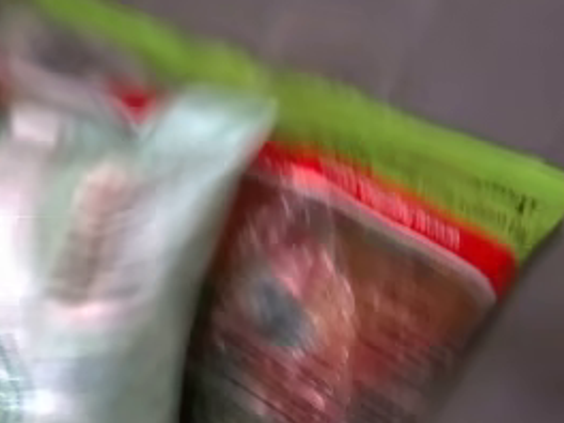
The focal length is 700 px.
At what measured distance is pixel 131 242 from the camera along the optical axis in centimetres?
15.2

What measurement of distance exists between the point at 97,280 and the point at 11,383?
0.032 meters

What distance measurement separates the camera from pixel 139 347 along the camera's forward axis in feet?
0.491

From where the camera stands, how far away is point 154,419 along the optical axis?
15.0 cm

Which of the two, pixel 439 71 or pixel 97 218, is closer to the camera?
pixel 97 218

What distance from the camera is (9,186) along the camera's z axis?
154mm

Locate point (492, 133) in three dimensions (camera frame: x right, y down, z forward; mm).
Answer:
(47, -18, 172)

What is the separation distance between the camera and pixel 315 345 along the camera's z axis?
16.1 centimetres

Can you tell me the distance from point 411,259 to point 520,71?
5.1 cm

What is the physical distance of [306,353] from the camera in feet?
0.529

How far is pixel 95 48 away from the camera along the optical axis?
18.0cm

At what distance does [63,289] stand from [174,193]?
3.3 cm

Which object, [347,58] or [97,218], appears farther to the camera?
[347,58]

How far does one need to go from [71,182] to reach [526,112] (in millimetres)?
106

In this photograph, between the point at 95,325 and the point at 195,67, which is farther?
the point at 195,67

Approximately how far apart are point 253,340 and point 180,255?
2.7 cm

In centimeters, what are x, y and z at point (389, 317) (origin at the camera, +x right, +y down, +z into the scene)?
(2.4, 2.4, 16.3)

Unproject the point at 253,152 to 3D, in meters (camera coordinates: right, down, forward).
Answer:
(-0.007, -0.014, 0.164)

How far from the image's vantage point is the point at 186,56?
0.583ft

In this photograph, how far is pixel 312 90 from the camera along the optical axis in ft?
0.573

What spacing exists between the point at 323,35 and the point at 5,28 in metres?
0.085
